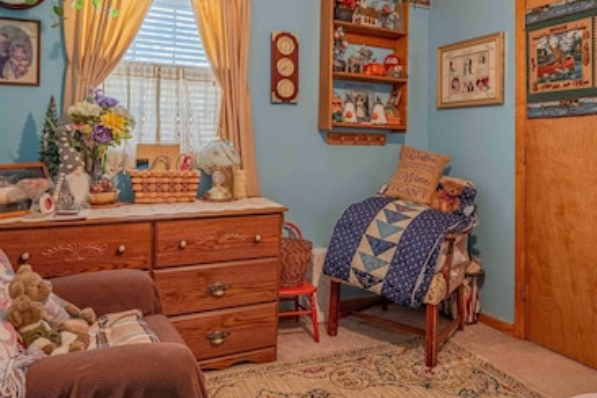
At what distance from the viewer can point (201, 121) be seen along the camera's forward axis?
3.03m

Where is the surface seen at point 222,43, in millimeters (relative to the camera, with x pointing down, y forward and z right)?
(-1036, 2979, -494)

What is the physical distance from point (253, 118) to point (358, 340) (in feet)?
5.35

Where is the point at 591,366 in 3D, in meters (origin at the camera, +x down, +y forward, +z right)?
(0.95, 2.62, 1.69)

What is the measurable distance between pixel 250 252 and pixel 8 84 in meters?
1.63

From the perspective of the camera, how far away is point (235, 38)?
9.84 feet

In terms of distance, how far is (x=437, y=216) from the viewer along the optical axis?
273 centimetres

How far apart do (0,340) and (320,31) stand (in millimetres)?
2787

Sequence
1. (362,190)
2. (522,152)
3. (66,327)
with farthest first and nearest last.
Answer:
(362,190), (522,152), (66,327)

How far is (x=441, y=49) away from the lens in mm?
3543

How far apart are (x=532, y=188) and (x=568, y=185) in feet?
0.81

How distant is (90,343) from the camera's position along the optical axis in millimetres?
1575

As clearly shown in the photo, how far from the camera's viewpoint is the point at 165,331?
1748mm

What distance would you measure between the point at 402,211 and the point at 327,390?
114 cm

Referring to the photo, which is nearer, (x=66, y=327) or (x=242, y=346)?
(x=66, y=327)

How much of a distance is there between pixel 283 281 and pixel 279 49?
159 cm

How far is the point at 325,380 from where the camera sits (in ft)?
7.99

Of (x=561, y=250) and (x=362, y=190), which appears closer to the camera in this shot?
(x=561, y=250)

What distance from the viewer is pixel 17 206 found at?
2294 mm

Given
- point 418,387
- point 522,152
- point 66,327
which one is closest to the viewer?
point 66,327

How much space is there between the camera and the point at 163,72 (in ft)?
9.59

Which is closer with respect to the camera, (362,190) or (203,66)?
(203,66)

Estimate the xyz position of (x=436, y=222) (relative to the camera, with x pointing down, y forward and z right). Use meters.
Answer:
(0.13, 2.67, 0.82)
